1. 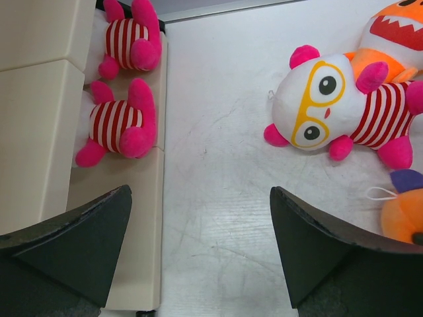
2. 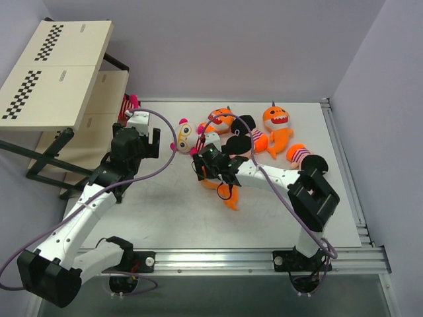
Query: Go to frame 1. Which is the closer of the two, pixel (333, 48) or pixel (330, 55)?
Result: Pixel (330, 55)
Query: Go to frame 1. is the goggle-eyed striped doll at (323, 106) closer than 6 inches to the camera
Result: No
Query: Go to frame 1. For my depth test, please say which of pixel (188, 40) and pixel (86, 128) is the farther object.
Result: Pixel (188, 40)
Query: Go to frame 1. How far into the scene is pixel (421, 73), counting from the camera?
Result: 13.8 inches
